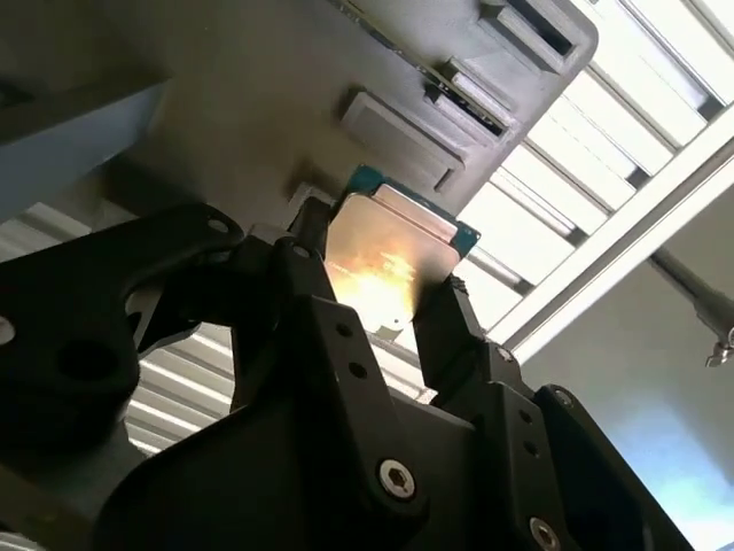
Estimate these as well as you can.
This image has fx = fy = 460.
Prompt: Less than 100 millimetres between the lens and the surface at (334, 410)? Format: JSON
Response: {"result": true}

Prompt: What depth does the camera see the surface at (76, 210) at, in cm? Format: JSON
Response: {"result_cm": 22.8}

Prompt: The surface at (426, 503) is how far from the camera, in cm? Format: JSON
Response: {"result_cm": 6.1}

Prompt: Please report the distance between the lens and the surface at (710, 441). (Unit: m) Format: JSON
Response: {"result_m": 1.618}

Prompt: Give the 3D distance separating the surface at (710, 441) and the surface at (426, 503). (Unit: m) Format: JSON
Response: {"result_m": 2.066}

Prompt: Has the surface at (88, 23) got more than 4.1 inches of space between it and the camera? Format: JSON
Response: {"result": true}

